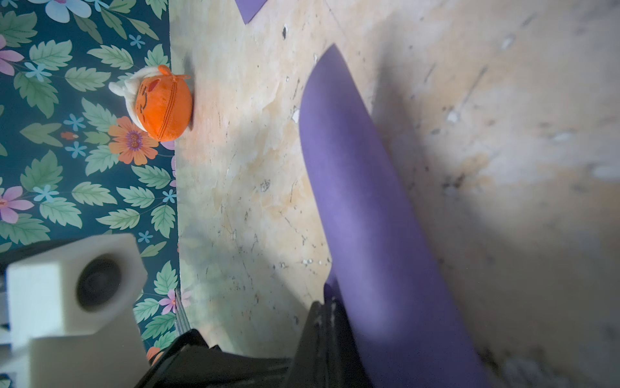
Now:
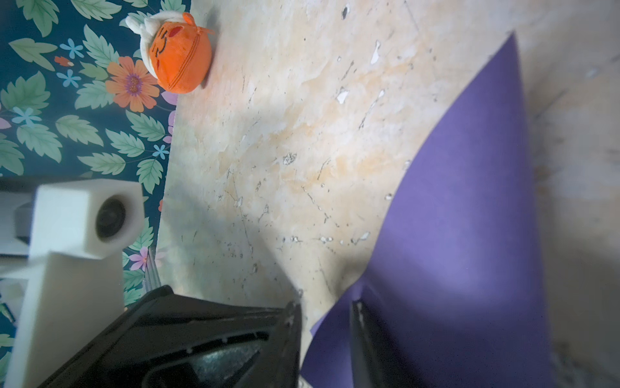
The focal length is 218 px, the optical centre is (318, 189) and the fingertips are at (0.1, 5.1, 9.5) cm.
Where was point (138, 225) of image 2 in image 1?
[138, 280]
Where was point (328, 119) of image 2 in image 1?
[289, 140]
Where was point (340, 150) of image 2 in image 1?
[303, 169]
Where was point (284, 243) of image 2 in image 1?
[275, 270]
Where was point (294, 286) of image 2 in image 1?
[289, 313]
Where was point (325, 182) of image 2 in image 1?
[297, 204]
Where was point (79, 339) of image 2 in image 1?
out of view
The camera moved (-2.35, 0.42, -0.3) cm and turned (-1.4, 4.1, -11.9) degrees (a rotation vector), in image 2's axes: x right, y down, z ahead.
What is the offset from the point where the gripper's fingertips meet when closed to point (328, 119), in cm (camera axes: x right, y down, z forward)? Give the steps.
Match in image 1: (289, 140)
Lens distortion: small
Without the rotation = (289, 140) rotated by (1.4, -4.1, 11.9) degrees = (284, 127)
Shift in x = 284 - 328 = -44 px
Pixels from centre = 284 - 318 = -34 px
Depth = (focal length · move right - pixels from centre · move ahead) / shift = (218 · (-2.35) - (-34) · (-0.3)) / (-44) = (-512.3 - 10.2) / (-44) = -522.5 / (-44) = 11.9 cm
Right of the camera ≈ 0.5 cm
Down from the camera ≈ -3.6 cm
Offset = (right, down, depth) - fingertips = (0.5, -3.6, 11.9) - (0.1, 5.1, 9.5) = (0.4, -8.7, 2.4) cm
If I closed now, would that point be between the fingertips? no
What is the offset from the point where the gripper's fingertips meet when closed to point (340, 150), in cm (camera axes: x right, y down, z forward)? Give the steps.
Match in image 1: (303, 169)
Lens distortion: small
Without the rotation = (303, 169) rotated by (1.4, -4.1, 11.9) degrees = (292, 159)
Shift in x = 292 - 340 = -48 px
Pixels from centre = 292 - 318 = -26 px
Depth = (focal length · move right - pixels from centre · move ahead) / shift = (218 · (-2.35) - (-26) · (-0.3)) / (-48) = (-512.3 - 7.8) / (-48) = -520.1 / (-48) = 10.8 cm
Right of the camera = (x - centre x) · depth / focal length = (340 - 318) · 10.8 / 218 = 1.1 cm
Down from the camera = (y - centre y) · depth / focal length = (150 - 189) · 10.8 / 218 = -1.9 cm
Offset = (right, down, depth) - fingertips = (1.1, -1.9, 10.8) - (0.1, 5.1, 9.5) = (1.0, -7.0, 1.3) cm
If I closed now, would that point be between the fingertips? no
